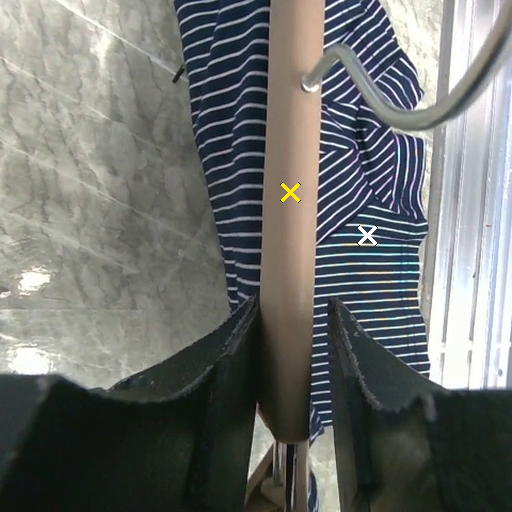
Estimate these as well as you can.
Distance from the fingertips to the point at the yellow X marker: 1.7 inches.
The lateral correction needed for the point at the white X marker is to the right.
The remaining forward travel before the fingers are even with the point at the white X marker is 4.2 inches.
